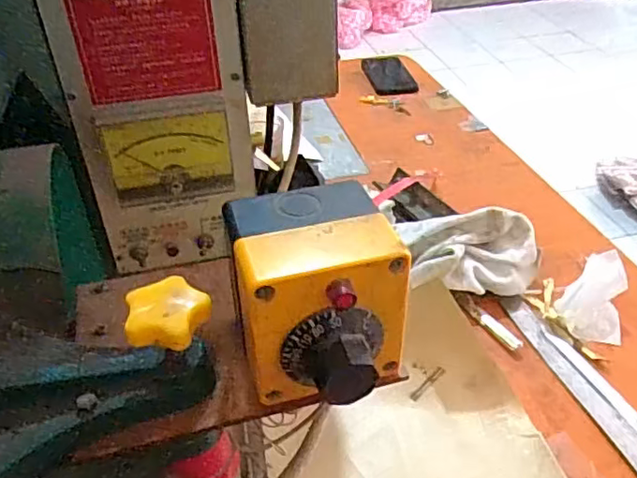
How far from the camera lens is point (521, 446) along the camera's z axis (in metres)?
0.469

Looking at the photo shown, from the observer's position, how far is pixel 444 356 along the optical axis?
1.694ft

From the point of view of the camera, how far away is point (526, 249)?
0.612 meters

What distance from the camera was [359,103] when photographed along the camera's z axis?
1.001 meters

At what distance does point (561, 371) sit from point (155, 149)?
40.8 cm

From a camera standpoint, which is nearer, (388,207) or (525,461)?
(525,461)

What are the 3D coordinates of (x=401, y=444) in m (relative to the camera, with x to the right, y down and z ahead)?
(0.067, 0.167, 0.484)

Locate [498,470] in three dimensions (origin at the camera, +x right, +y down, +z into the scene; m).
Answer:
(0.140, 0.180, 0.461)

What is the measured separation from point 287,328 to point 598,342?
16.62 inches

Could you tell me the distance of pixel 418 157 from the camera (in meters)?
0.873

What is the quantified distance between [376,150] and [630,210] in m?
1.512

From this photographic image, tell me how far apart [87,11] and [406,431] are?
40.0 centimetres

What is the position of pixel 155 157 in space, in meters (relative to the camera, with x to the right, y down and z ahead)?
(-0.130, -0.065, 0.476)

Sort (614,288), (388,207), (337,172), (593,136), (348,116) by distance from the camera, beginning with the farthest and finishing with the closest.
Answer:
(593,136)
(348,116)
(337,172)
(388,207)
(614,288)

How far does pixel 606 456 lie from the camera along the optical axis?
1.555 ft

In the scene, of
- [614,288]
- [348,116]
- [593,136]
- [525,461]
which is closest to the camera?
[525,461]

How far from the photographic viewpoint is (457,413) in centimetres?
49.7

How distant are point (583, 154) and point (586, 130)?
211 mm

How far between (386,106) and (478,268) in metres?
0.474

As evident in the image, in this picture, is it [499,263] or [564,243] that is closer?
[499,263]

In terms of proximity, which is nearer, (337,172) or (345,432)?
(345,432)

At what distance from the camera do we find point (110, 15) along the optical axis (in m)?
0.412

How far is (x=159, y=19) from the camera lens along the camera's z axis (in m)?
0.424
